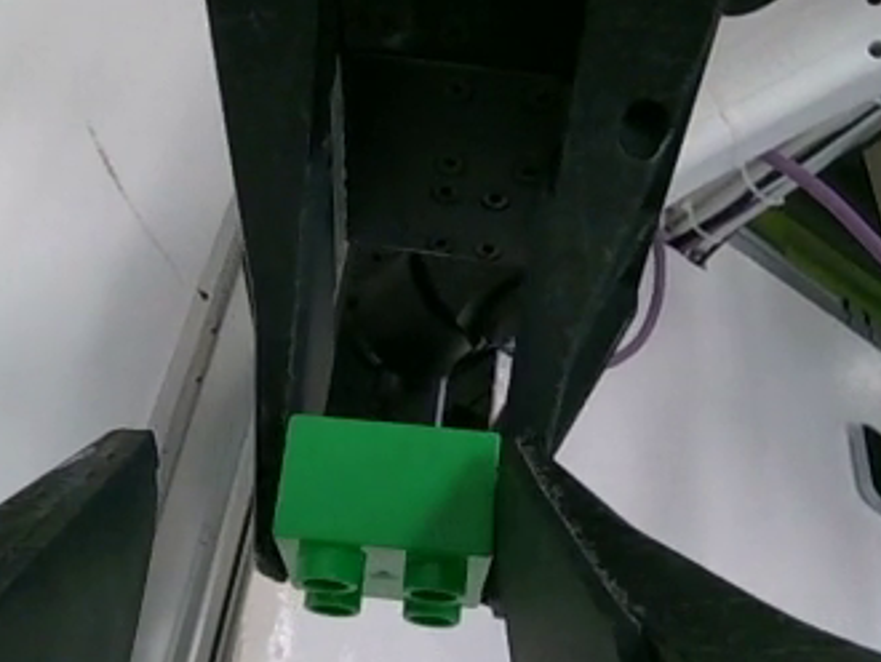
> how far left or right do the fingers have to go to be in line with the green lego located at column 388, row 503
Looks like 10 mm right.
